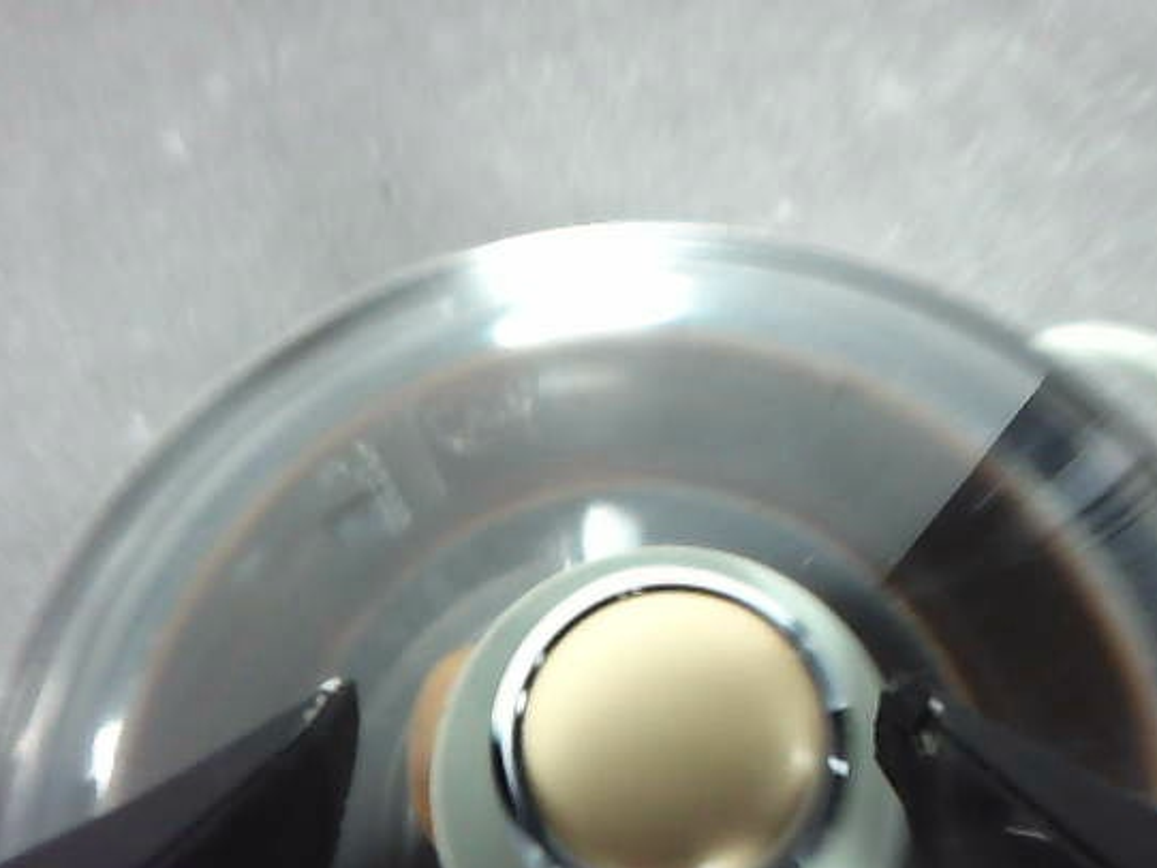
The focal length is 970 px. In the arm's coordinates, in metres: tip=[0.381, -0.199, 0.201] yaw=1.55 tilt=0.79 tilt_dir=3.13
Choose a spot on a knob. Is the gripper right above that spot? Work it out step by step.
Knob: pixel (674, 751)
Going straight down, the gripper lands at: (622, 710)
Error right in the image ≈ 0.006 m
Error up in the image ≈ -0.006 m
Image right, in the arm's axes = (cos(yaw), sin(yaw)) = (cos(1.55), sin(1.55)) = (0.021, 1.000)
Image up, in the arm's axes = (-sin(yaw), cos(yaw)) = (-1.000, 0.021)
Move = error right * image right + error up * image up = 0.006 * (0.021, 1.000) + (-0.006) * (-1.000, 0.021) = (0.006, 0.006) m
Target = tip + move = (0.381, -0.199) + (0.006, 0.006) = (0.387, -0.193) m
Distance to move = sqrt(0.006^2 + 0.006^2) = 0.008 m
Lined up (within 0.02 m)? 0.008 < 0.02, so yes
